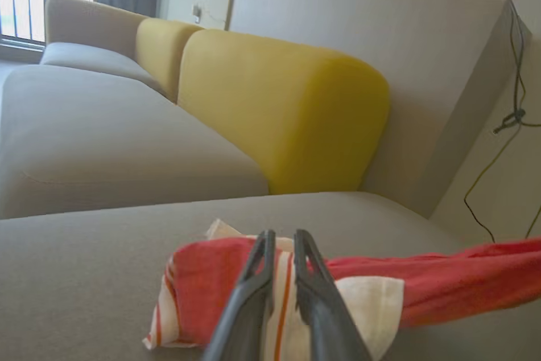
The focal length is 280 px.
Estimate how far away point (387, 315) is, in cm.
18.3
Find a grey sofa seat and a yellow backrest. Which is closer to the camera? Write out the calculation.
Grey sofa seat: pixel (38, 285), depth ~ 24.2 cm
Yellow backrest: pixel (289, 97), depth ~ 72.6 cm
Compare the depths: 24.2 < 72.6
Closer: grey sofa seat
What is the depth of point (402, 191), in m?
0.77
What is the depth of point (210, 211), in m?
0.42
